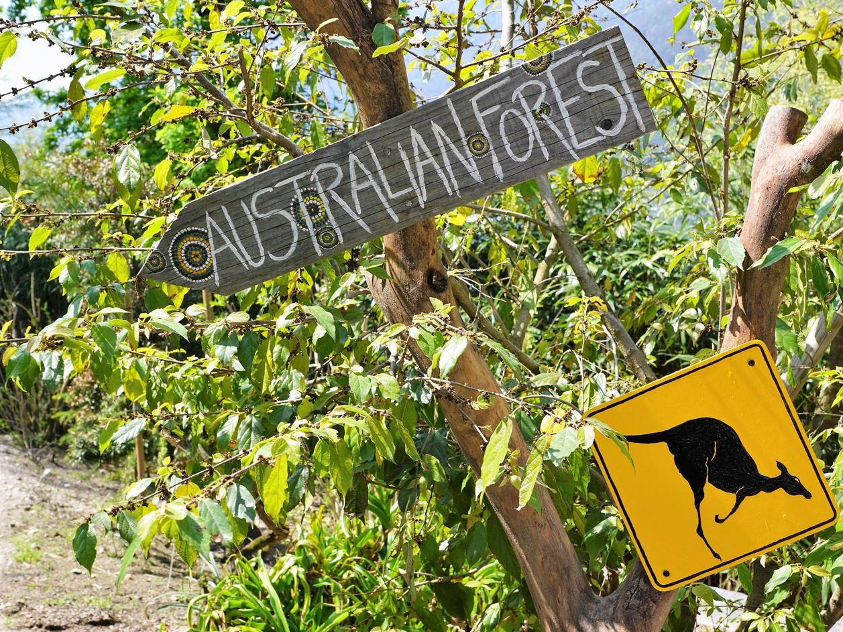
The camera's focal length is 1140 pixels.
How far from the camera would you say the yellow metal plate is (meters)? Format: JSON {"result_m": 1.70}
